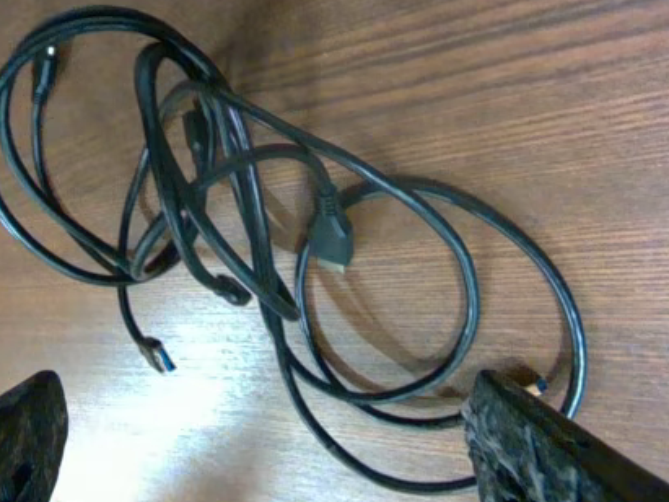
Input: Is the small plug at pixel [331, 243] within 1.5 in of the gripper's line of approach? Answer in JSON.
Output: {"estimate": false}
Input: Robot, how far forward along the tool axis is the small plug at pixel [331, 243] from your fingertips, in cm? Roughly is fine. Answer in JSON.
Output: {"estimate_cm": 16}
